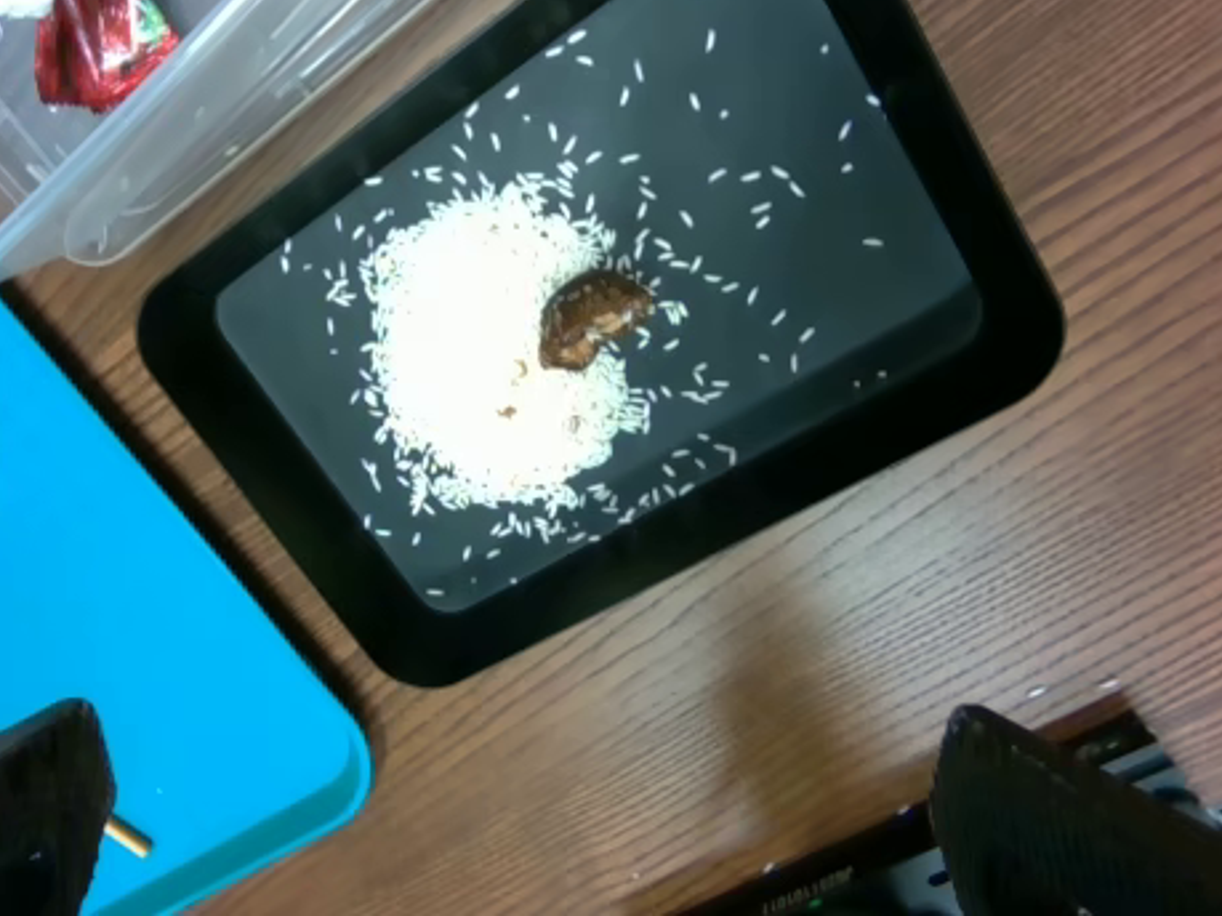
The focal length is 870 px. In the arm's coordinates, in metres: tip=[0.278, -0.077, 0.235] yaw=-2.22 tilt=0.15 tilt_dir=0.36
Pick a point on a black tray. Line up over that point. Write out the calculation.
Black tray: at (935, 326)
Spot straight below the gripper: (602, 320)
Error right in the picture ≈ 0.117 m
Error up in the picture ≈ -0.003 m
Picture right, in the arm's axes = (cos(yaw), sin(yaw)) = (cos(-2.22), sin(-2.22)) = (-0.605, -0.797)
Picture up, in the arm's axes = (-sin(yaw), cos(yaw)) = (0.797, -0.605)
Move = error right * picture right + error up * picture up = 0.117 * (-0.605, -0.797) + (-0.003) * (0.797, -0.605) = (-0.073, -0.091) m
New position = tip + move = (0.278, -0.077) + (-0.073, -0.091) = (0.205, -0.168) m
Length of the move = sqrt((-0.073)^2 + (-0.091)^2) = 0.117 m
Lined up before moving (within 0.02 m)? 0.117 >= 0.02, so no
